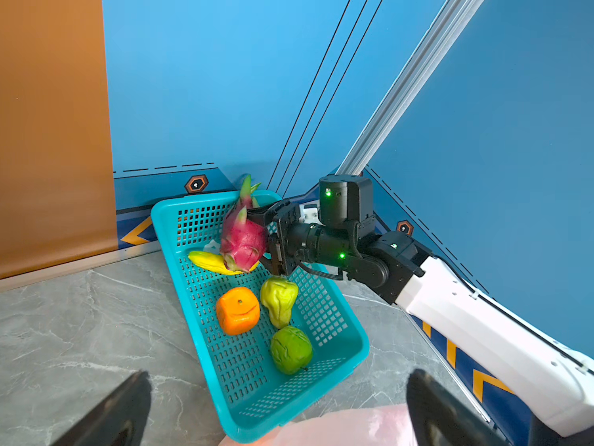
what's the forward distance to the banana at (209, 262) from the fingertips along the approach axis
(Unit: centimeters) 37 centimeters
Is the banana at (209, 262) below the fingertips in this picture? no
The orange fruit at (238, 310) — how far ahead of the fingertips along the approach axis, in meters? 0.28 meters
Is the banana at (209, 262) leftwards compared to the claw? yes
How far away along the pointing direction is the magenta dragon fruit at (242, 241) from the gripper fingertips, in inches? 14 inches
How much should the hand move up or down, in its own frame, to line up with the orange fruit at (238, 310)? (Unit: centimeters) 22 centimeters down
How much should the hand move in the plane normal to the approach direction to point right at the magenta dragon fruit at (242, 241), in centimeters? 6 centimeters left and 13 centimeters down
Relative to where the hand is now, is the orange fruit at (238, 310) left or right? left
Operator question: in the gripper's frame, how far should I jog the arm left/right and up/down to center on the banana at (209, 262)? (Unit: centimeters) 13 centimeters left and 18 centimeters down
